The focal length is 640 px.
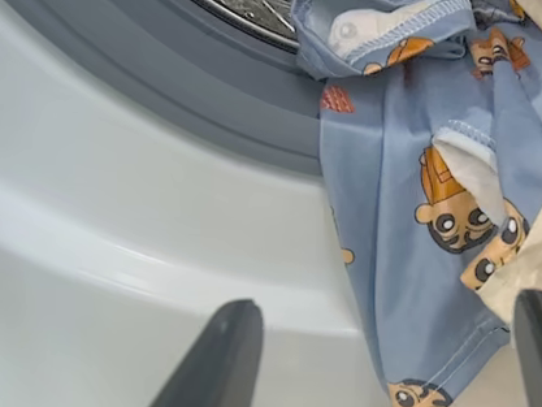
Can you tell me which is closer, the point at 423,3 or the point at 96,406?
the point at 423,3

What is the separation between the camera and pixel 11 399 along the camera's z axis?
0.348 metres

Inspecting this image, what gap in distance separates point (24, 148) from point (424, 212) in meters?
0.153

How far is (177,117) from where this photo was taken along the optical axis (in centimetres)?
24.8

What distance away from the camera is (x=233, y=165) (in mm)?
263

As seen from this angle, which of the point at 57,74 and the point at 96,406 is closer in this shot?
the point at 57,74

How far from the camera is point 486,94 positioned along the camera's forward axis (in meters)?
0.241

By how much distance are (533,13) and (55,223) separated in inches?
8.50

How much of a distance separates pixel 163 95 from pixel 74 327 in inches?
4.78

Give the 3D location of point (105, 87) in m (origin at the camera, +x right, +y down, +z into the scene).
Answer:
(-0.057, -0.041, 0.241)

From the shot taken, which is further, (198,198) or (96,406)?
(96,406)

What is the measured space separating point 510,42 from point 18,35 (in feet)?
0.608

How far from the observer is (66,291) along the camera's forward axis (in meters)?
0.287

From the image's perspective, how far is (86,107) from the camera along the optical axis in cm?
24.6

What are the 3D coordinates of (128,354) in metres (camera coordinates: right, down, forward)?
(-0.065, 0.071, 0.318)

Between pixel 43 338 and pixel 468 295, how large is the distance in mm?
190

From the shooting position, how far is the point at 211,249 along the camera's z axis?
0.294 meters

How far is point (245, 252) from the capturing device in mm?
295

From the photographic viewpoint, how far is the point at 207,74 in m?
0.236

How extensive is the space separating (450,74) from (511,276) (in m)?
0.094

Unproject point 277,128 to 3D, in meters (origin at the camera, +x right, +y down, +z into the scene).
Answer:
(0.002, -0.028, 0.249)
